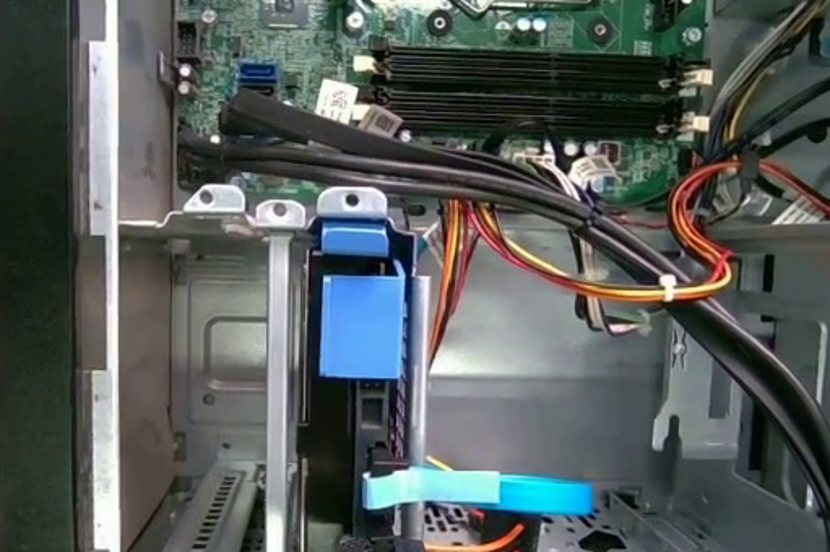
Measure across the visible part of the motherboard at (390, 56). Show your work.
Real size: about 24.2 cm
Endpoints: (176, 56), (702, 56)
Size in pixels = 702 - 176 = 526 px
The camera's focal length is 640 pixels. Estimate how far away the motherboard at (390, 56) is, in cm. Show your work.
Depth = focal length * real size / size in pixels = 640 * 24.2 / 526 = 29.4 cm
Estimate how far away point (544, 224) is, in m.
0.314
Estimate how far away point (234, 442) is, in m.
0.320
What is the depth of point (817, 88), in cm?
28.0
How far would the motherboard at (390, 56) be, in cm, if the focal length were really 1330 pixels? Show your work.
Depth = focal length * real size / size in pixels = 1330 * 24.2 / 526 = 61.2 cm
